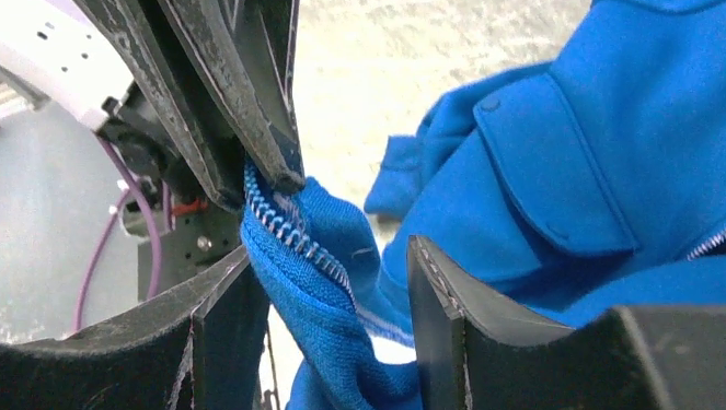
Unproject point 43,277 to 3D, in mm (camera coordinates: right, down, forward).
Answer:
(-343, 77, 507)

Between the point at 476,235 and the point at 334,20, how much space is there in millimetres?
385

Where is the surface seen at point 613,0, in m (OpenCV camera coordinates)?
(0.208, -0.170, 0.386)

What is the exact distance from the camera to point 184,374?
0.074m

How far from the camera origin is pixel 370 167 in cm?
47.1

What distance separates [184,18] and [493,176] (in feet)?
0.992

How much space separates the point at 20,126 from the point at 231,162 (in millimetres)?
722

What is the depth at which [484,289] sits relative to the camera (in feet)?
0.318

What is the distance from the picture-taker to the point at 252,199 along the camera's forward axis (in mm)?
106

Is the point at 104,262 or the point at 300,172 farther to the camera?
the point at 104,262

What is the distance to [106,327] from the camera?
78 millimetres

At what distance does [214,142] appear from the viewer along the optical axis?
0.104 meters

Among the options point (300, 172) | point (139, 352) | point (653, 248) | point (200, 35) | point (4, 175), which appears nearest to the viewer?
point (139, 352)

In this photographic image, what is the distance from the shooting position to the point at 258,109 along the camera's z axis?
10.0 centimetres

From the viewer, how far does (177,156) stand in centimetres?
40.3

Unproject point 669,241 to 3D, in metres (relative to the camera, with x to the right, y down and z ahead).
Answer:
(0.199, 0.023, 0.309)

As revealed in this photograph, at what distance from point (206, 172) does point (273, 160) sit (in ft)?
0.051

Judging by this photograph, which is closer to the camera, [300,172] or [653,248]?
[300,172]

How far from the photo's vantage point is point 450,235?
34.7 cm

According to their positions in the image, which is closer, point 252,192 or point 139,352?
point 139,352

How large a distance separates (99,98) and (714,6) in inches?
19.16

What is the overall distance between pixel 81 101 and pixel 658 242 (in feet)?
1.413

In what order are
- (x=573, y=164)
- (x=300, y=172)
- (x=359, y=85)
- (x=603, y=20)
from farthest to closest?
(x=359, y=85), (x=603, y=20), (x=573, y=164), (x=300, y=172)
